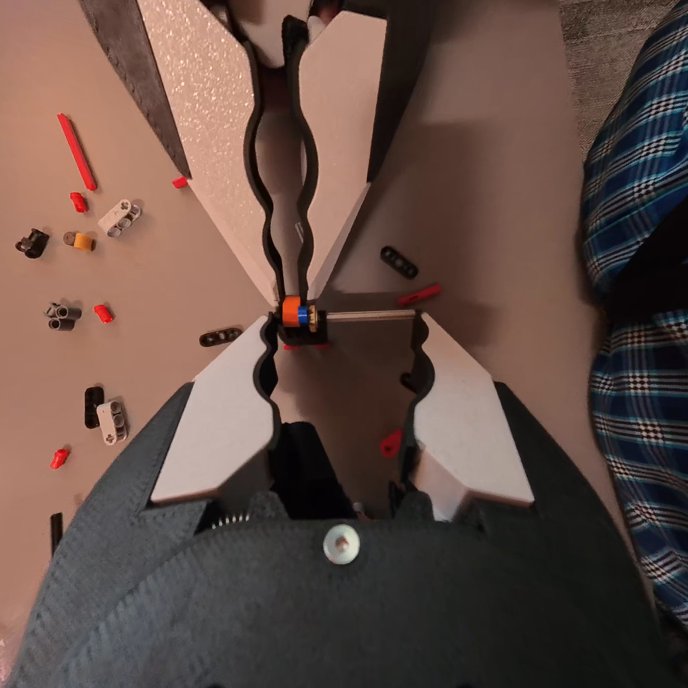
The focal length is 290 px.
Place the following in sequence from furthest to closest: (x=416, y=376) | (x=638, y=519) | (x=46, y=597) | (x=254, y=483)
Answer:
(x=638, y=519) → (x=416, y=376) → (x=254, y=483) → (x=46, y=597)

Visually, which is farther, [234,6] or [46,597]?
[234,6]

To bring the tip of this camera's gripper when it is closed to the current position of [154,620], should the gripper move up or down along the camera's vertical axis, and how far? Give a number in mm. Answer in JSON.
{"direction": "down", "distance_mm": 55}

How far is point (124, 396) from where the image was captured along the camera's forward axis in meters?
0.166

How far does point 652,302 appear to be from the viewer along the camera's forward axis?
114 millimetres

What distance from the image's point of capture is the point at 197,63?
0.079 m

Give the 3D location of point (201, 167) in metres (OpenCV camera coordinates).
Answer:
(-0.046, -0.057, 0.093)

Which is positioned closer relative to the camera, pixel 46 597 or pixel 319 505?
pixel 46 597

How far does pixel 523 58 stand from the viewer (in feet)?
0.524

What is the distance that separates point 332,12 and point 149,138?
0.144 meters

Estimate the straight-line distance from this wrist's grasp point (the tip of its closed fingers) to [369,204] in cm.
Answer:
6.6

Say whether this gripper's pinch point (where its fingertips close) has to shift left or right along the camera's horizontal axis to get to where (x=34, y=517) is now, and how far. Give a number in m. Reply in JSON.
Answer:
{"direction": "left", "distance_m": 0.178}

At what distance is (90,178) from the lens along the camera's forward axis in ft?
0.542

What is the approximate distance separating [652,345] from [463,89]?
6.35 inches

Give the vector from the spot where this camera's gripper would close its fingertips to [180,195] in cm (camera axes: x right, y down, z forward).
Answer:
(-9.5, -7.1, 1.6)

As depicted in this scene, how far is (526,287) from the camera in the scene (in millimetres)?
157

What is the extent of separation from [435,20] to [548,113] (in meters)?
0.083

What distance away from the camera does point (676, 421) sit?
112 millimetres

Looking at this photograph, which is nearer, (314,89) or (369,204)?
(314,89)

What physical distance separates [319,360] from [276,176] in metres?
0.108

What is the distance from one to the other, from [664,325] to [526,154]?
11.1 cm

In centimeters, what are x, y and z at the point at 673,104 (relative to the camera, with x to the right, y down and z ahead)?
(13.9, -10.1, 12.2)

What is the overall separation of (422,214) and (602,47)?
1.343 metres

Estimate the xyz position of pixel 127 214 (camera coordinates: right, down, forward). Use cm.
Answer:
(-12.1, -7.2, 16.1)

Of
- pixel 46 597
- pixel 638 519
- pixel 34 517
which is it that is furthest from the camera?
pixel 34 517

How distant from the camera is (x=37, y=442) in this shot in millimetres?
167

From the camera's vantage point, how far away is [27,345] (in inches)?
6.66
